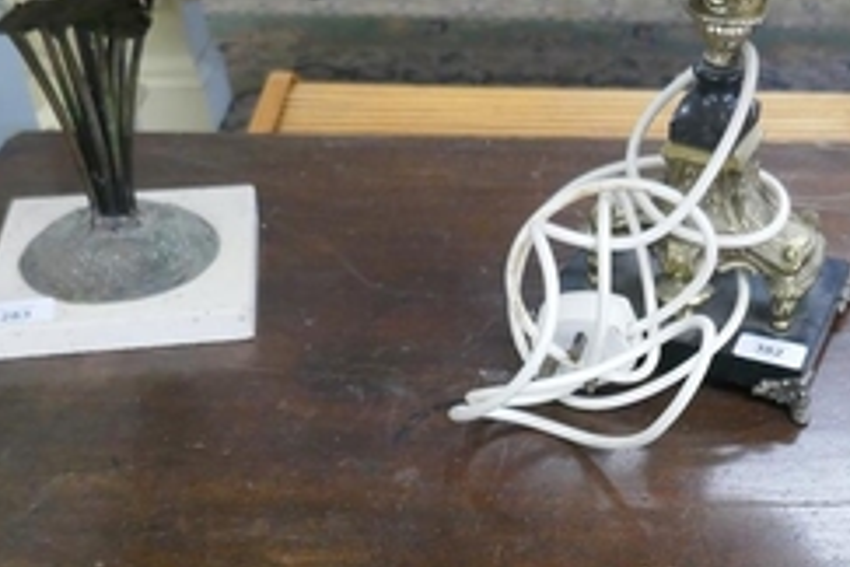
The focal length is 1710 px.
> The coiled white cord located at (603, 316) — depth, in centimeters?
99 cm
